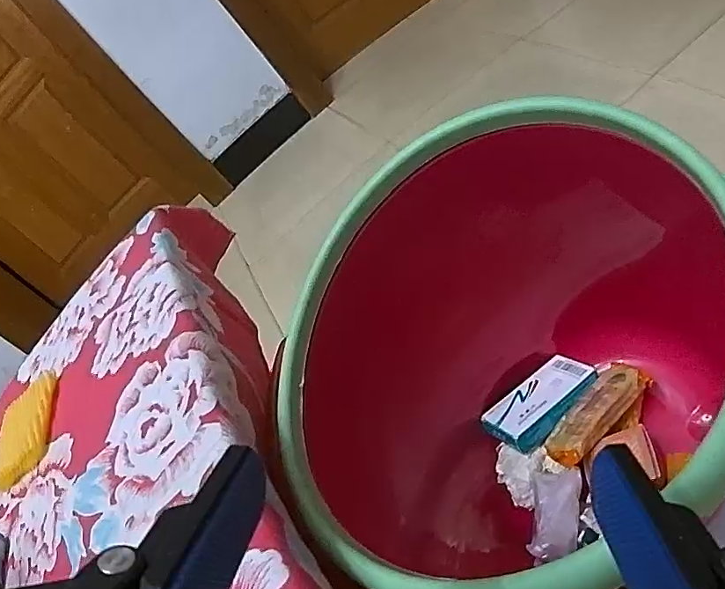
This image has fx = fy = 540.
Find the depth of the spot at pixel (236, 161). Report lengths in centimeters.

175.3

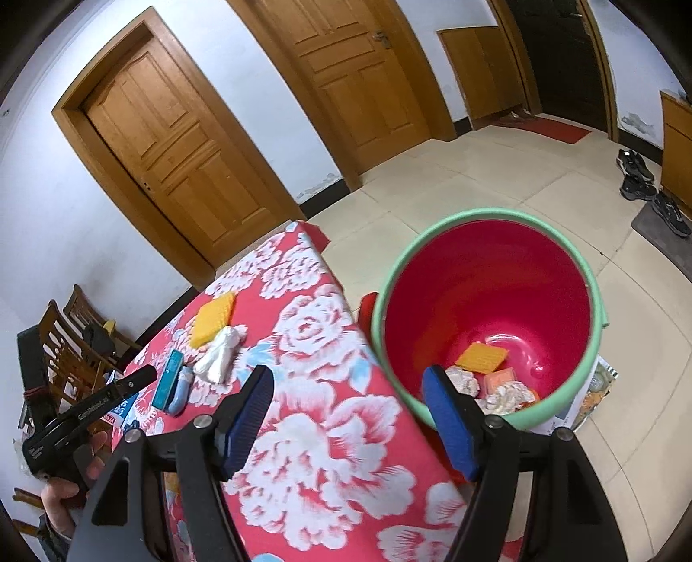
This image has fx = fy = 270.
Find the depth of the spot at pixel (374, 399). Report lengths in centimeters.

18.5

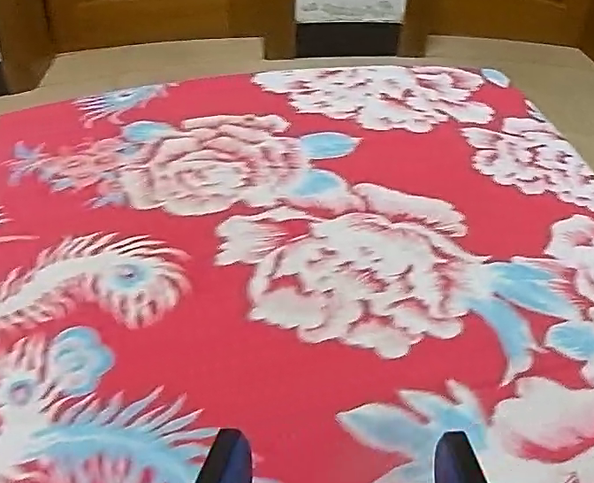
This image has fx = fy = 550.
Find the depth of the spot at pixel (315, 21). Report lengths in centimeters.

167.4

